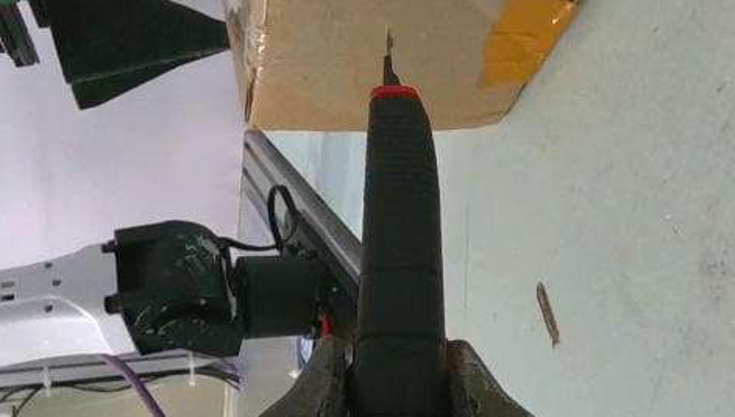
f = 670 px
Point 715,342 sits 7.9 inches from the camera.
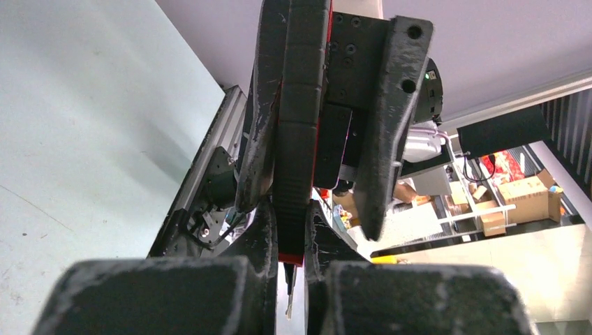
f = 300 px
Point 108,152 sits 15.3 inches from the camera.
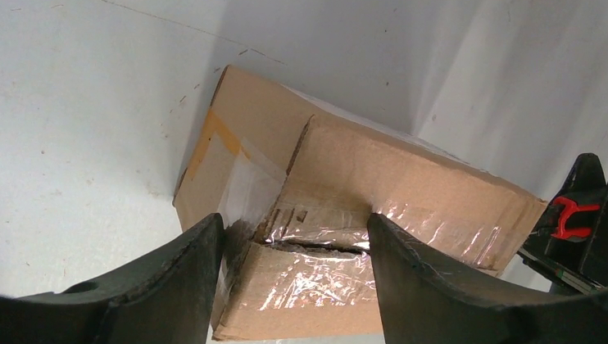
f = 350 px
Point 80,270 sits 8.7 inches from the camera.
